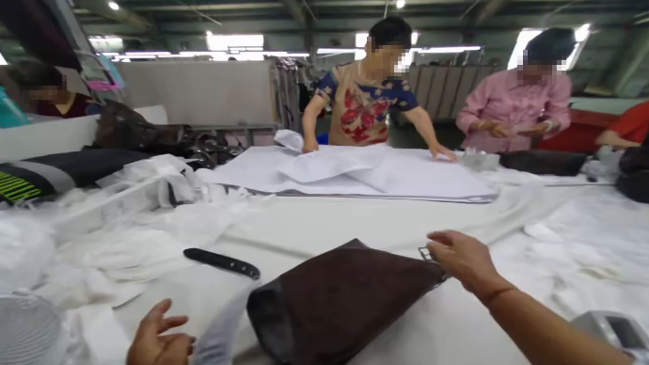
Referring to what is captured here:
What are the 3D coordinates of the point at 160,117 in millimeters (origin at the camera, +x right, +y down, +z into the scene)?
(-902, -447, 1787)

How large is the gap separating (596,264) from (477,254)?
0.544 meters

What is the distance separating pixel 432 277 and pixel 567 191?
103.4 cm

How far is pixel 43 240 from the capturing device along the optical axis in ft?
1.963

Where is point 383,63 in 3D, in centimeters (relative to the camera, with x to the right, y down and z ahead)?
(25.5, -64.4, 144.2)

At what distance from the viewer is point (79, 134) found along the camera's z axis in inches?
49.33

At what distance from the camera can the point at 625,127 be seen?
1.804 m

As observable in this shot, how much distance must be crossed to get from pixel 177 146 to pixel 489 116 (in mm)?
1617

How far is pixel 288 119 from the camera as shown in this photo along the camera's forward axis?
273.3cm

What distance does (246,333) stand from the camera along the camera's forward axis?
0.457 metres

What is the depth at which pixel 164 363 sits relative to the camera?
24.8cm

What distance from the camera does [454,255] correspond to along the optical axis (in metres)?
0.365

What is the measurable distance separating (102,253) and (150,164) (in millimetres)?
478

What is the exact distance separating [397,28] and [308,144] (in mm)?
663

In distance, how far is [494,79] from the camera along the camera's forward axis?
1716mm

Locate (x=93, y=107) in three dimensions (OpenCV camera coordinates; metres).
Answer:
(-1.043, -0.423, 1.482)

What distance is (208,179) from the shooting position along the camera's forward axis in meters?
1.184
